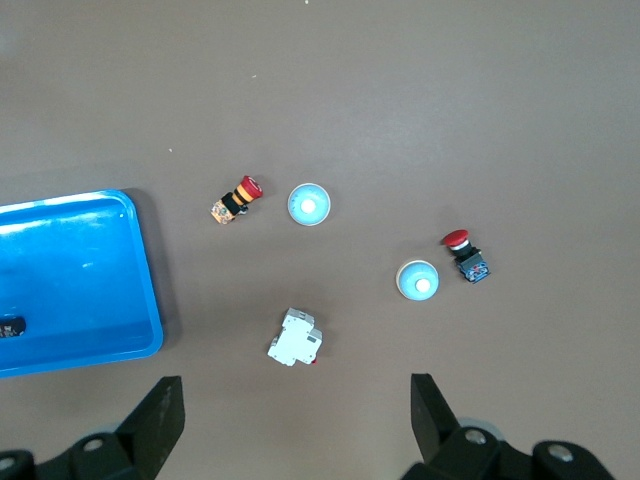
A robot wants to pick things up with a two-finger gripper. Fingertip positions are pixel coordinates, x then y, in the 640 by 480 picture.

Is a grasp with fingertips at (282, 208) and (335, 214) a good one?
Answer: Yes

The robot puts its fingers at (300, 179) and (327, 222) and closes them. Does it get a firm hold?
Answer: Yes

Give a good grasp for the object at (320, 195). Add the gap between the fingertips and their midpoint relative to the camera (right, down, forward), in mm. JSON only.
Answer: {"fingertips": [[287, 188], [331, 219]], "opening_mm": 80, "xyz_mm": [-19, -56, 582]}

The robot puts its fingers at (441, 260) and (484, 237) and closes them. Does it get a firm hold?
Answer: Yes

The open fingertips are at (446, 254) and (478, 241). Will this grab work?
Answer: Yes

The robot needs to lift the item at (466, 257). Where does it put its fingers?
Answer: [[448, 264], [481, 245]]

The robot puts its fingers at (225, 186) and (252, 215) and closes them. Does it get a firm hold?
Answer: Yes

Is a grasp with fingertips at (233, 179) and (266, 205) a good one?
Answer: Yes

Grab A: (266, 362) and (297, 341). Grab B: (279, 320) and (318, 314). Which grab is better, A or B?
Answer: B

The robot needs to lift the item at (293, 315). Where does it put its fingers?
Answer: [[269, 332], [325, 341]]

